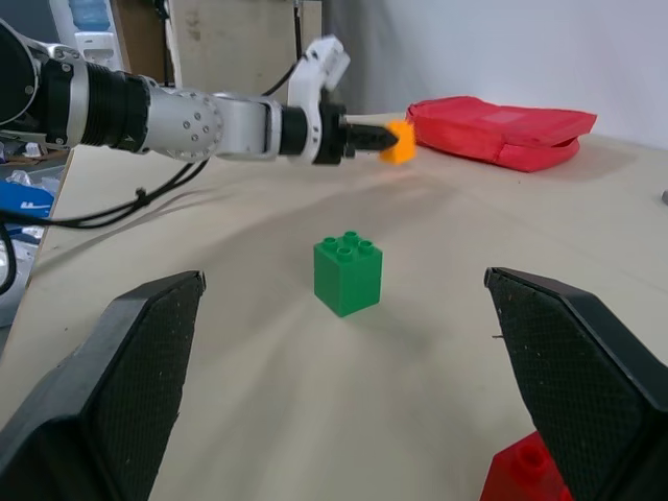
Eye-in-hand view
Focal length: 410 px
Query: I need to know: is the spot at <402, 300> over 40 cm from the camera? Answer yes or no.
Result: No
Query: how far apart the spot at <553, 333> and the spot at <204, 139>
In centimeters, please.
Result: 30.8 cm
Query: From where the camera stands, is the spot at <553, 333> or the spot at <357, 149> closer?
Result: The spot at <553, 333>
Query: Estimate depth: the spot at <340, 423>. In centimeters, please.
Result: 18.5 cm
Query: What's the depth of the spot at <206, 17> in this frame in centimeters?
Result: 104.7 cm
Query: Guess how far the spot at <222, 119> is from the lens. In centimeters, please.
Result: 34.0 cm
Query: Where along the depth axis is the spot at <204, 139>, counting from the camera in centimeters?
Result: 32.9 cm
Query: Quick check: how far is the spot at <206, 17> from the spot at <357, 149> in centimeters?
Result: 86.0 cm
